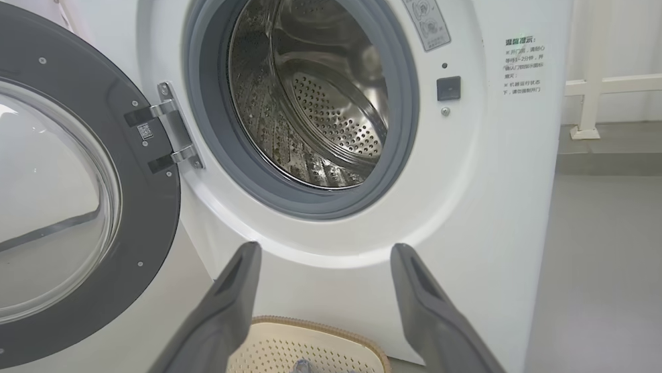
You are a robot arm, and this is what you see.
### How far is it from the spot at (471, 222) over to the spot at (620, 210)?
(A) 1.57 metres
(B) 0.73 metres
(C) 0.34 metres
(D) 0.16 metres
(B) 0.73 metres

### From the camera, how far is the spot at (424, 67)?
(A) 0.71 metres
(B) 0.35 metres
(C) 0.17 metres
(B) 0.35 metres

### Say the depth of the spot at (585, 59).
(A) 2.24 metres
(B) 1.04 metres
(B) 1.04 metres

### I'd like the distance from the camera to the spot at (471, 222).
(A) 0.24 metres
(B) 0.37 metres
(B) 0.37 metres

